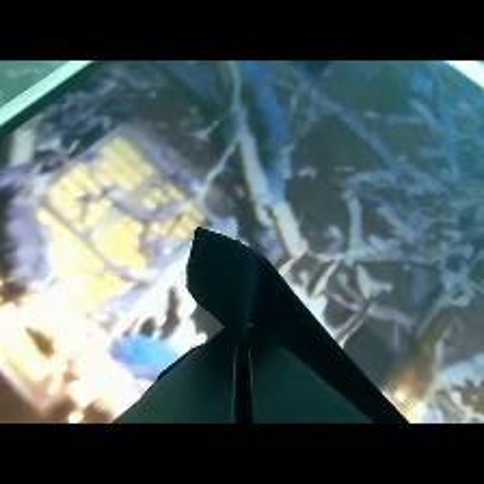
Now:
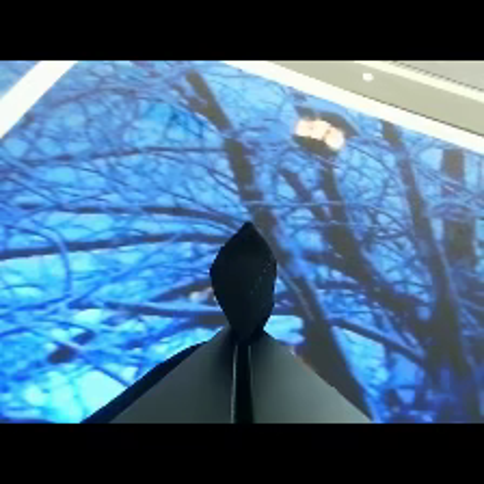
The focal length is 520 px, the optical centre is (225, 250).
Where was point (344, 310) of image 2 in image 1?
out of view
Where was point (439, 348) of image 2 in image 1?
out of view
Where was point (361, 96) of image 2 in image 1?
out of view
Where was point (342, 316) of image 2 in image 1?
out of view
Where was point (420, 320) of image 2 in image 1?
out of view
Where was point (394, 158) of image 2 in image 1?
out of view
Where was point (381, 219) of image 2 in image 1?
out of view
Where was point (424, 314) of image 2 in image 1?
out of view
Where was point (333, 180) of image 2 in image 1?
out of view
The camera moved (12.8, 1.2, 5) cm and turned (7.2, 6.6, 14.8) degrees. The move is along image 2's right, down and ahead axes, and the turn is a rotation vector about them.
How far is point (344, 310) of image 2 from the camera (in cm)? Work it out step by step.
In image 1: out of view, so can't triangulate
Depth: about 39.4 cm
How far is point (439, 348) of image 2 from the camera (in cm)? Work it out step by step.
In image 1: out of view, so can't triangulate
Depth: about 38.9 cm
